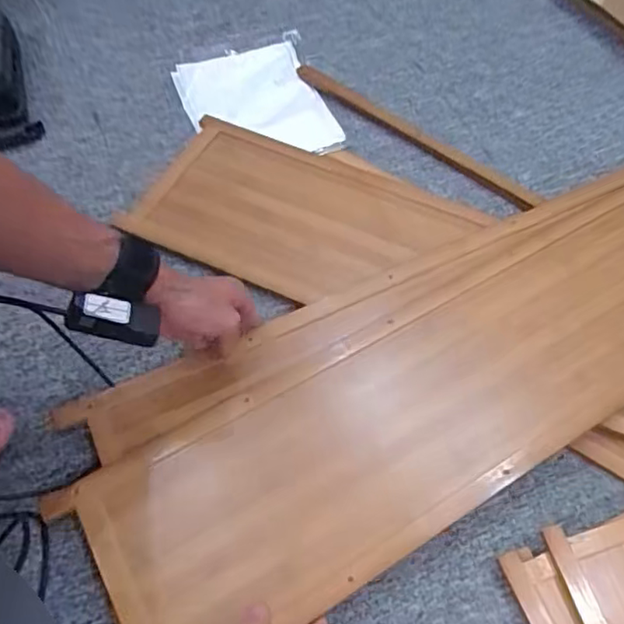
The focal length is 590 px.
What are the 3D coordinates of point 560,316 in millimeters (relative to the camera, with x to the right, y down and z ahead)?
(290, 5, 665)

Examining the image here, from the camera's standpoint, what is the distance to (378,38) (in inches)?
38.79

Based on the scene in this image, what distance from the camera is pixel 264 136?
84.1cm

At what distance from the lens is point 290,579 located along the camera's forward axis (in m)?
0.531

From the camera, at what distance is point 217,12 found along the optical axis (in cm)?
101.8

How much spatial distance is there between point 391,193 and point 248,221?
0.196 meters

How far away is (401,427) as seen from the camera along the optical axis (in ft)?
1.971

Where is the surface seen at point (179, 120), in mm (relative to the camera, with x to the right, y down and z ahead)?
(-190, -279, 894)

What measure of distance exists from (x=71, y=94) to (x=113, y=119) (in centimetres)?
7.7

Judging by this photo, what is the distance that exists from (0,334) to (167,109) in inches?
15.68

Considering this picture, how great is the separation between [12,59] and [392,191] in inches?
20.42

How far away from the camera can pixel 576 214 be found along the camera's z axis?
0.743 m

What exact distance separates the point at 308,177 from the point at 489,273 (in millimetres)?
278

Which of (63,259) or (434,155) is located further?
(434,155)

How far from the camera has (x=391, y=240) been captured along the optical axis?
0.742m

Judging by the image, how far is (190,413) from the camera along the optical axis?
0.634 metres

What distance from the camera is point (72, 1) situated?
0.964 meters

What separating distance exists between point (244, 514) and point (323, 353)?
18.6 cm

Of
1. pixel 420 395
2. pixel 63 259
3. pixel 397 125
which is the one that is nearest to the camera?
pixel 63 259

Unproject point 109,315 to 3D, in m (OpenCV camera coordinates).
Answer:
(-0.160, 0.003, 0.495)

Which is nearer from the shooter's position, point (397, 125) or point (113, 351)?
point (113, 351)

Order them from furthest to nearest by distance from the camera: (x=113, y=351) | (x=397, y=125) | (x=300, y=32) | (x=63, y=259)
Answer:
(x=300, y=32), (x=397, y=125), (x=113, y=351), (x=63, y=259)
